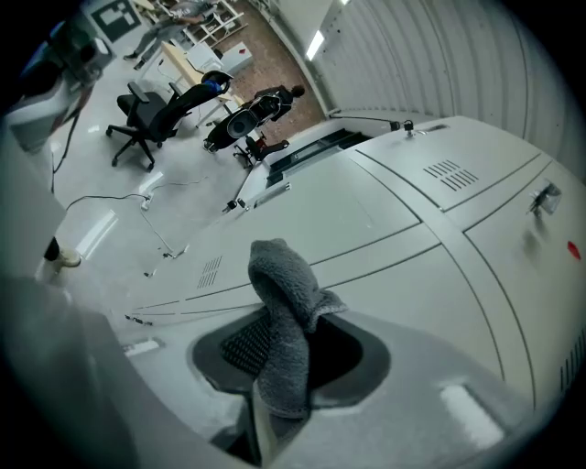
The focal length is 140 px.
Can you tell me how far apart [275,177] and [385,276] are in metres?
3.335

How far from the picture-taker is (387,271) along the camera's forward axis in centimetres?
10.8

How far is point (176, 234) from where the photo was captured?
1.092 metres

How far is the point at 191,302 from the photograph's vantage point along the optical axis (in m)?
0.222

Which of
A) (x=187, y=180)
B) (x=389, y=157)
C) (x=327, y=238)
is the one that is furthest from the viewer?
(x=187, y=180)

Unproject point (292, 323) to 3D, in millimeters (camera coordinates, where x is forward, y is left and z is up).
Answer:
(78, 0, -56)

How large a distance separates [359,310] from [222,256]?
0.857 feet

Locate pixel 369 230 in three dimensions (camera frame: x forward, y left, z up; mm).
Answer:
(144, -86, 5)

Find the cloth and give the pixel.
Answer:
[274,366]

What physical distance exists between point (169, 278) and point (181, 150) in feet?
6.515

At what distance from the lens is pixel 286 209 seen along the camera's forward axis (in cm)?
26.1

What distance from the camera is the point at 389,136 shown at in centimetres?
26.4

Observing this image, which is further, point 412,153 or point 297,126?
point 297,126

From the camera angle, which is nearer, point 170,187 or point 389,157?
point 389,157

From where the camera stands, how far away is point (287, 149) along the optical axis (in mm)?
3414

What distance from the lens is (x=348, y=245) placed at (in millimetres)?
146

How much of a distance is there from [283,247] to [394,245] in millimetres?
109

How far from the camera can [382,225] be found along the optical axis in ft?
0.457
